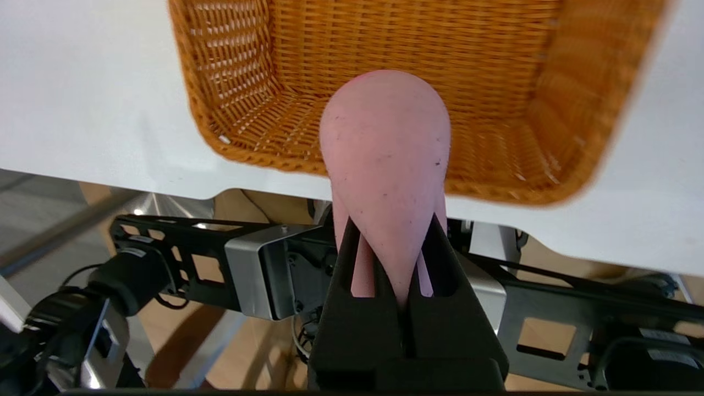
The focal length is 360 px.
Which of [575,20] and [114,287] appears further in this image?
[114,287]

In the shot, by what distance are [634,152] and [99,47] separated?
1.769 ft

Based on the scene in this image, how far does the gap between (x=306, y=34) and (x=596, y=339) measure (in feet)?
1.382

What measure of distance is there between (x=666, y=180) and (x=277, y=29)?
368 millimetres

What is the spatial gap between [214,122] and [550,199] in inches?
9.31

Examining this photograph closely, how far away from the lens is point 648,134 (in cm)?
30.4

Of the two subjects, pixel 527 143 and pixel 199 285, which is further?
pixel 199 285

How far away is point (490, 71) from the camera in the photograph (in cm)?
27.5

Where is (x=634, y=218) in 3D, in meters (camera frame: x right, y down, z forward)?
(0.269, 0.017, 0.336)

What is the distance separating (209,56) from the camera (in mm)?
243

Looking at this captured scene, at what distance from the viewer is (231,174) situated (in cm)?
39.8

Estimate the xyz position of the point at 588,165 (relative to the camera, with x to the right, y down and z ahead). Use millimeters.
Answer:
(137, -20, 204)

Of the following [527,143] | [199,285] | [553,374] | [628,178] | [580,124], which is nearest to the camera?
[580,124]

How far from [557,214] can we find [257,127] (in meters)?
0.297

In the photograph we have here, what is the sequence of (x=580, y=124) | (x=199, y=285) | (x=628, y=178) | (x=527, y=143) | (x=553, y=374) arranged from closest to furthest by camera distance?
(x=580, y=124)
(x=527, y=143)
(x=628, y=178)
(x=553, y=374)
(x=199, y=285)

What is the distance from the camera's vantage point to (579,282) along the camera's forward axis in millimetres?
366

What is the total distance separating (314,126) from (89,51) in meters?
0.292

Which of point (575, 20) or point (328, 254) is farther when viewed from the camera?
point (328, 254)

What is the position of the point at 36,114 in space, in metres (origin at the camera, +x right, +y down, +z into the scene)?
(-0.396, -0.108, 0.441)

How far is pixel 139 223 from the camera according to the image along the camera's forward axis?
500 mm

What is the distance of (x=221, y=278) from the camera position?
1.679ft

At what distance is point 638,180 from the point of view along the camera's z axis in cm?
32.2

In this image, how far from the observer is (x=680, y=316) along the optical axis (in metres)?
0.340
